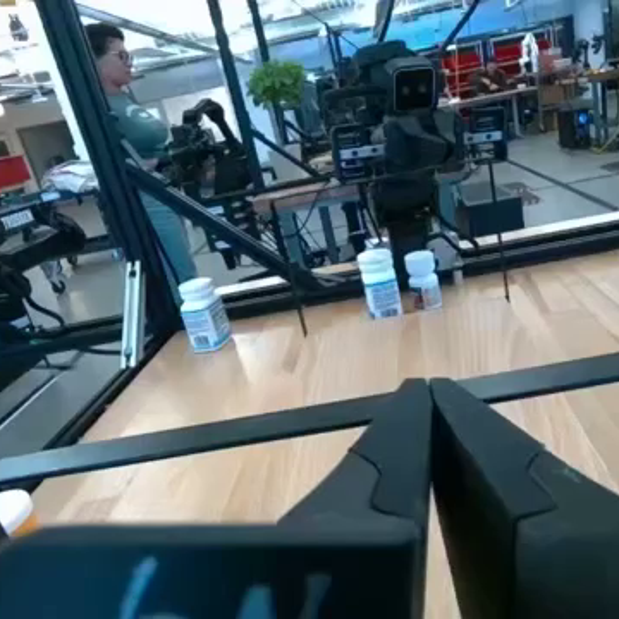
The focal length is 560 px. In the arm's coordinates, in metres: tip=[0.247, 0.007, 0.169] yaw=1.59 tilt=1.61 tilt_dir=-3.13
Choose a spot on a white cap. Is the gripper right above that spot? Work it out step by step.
White cap: pixel (11, 504)
Where the gripper would land: below the picture
Offset right in the picture ≈ -0.267 m
Offset up in the picture ≈ 0.182 m
Picture right, in the arm's axes = (cos(yaw), sin(yaw)) = (cos(1.59), sin(1.59)) = (-0.019, 1.000)
Picture up, in the arm's axes = (-sin(yaw), cos(yaw)) = (-1.000, -0.019)
Move = offset right × picture right + offset up × picture up = -0.267 × (-0.019, 1.000) + 0.182 × (-1.000, -0.019) = (-0.177, -0.270) m
Target = tip + move = (0.247, 0.007) + (-0.177, -0.270) = (0.070, -0.263) m
Length of the move = √((-0.177)² + (-0.270)²) = 0.323 m
Lined up (within 0.02 m)? 0.323 ≥ 0.02, so no
